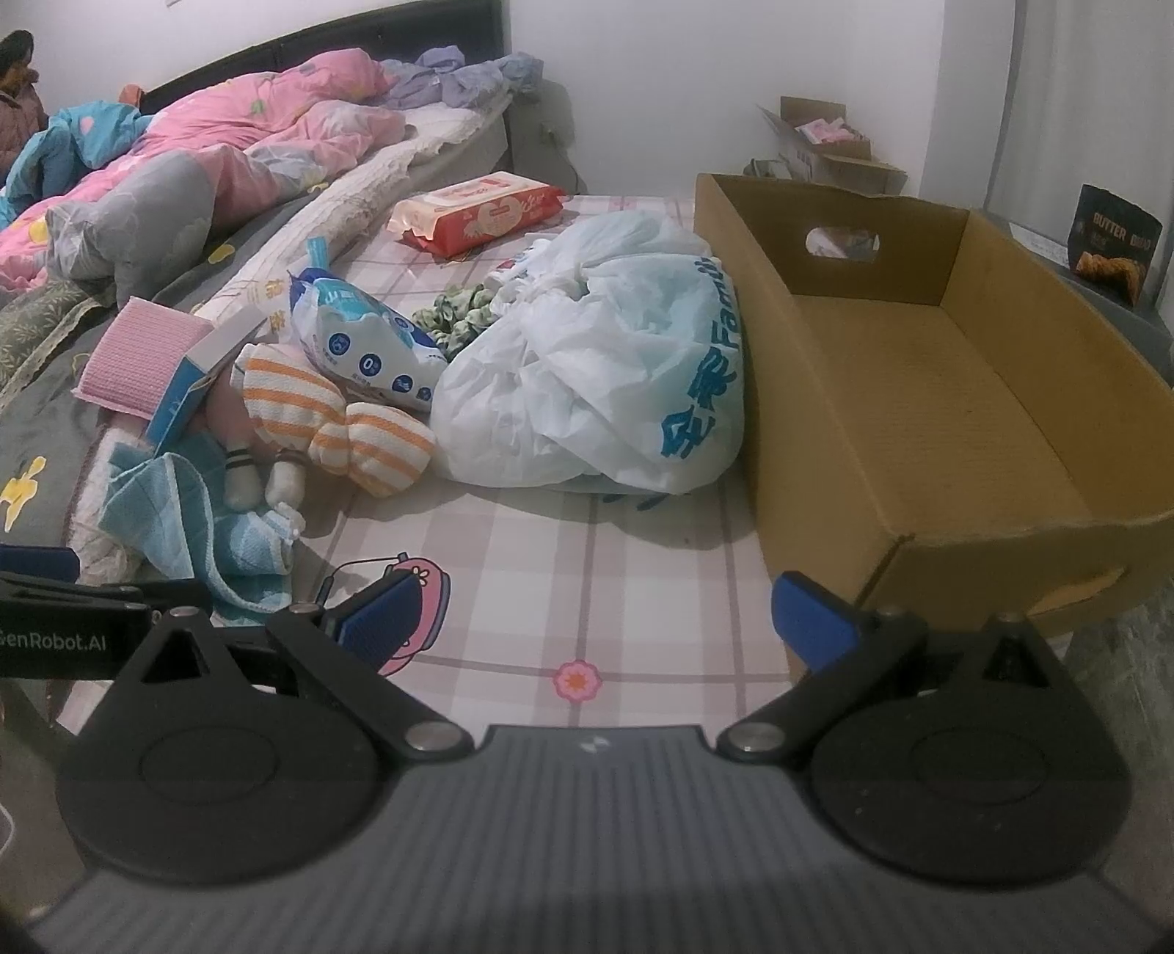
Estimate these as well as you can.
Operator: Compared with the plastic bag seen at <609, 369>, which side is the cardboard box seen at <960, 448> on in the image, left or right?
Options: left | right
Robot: right
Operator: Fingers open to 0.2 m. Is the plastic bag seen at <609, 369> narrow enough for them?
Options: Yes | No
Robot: Yes
